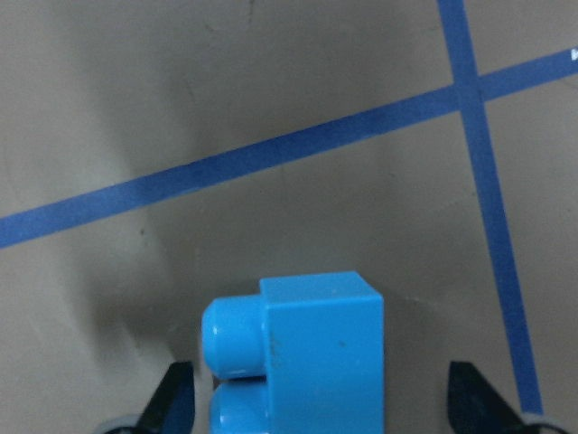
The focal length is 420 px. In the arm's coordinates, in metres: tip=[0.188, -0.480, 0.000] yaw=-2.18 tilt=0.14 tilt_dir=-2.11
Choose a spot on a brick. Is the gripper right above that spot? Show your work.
Brick: at (307, 353)
Spot straight below the gripper: (323, 369)
Offset right in the picture ≈ -0.010 m
Offset up in the picture ≈ 0.018 m
Picture right, in the arm's axes = (cos(yaw), sin(yaw)) = (cos(-2.18), sin(-2.18)) = (-0.572, -0.820)
Picture up, in the arm's axes = (-sin(yaw), cos(yaw)) = (0.820, -0.572)
Move = offset right × picture right + offset up × picture up = -0.010 × (-0.572, -0.820) + 0.018 × (0.820, -0.572) = (0.020, -0.002) m
Target = tip + move = (0.188, -0.480) + (0.020, -0.002) = (0.208, -0.482) m
Length of the move = √(0.020² + (-0.002)²) = 0.02010 m
Lined up (within 0.02 m)? 0.02010 ≥ 0.02, so no
